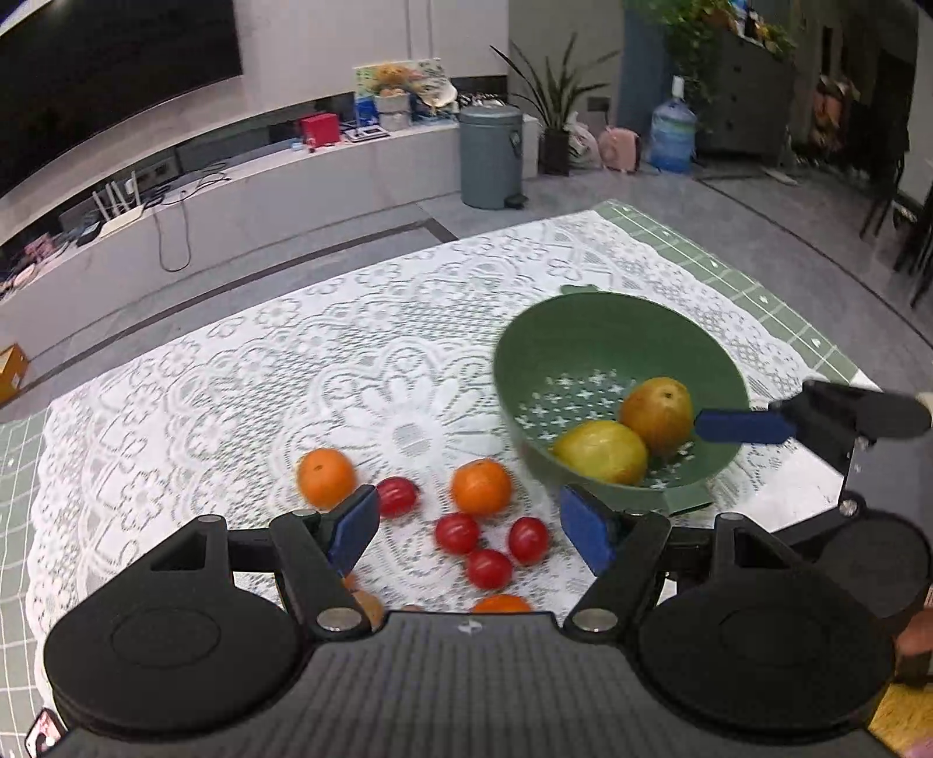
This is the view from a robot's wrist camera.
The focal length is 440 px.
Question: Regardless of apparent size in the photo, which is smaller, the orange at (481,485) or the grey bin at (490,132)?
Answer: The orange

Question: If someone dragged the green colander to the grey bin at (490,132), would that drag bring the object closer to the camera or farther from it?
Answer: Farther

Question: In camera depth, does carrying the grey bin at (490,132) to the orange at (481,485) take it farther from the lens or closer to the lens?
Answer: Closer

Question: For moving the grey bin at (490,132) to the orange at (481,485), state the direction in the image: up or down.
Answer: Down

Question: Hey, in this wrist-cam shot, is the green colander down or up from the orange at (481,485)?
Answer: Up

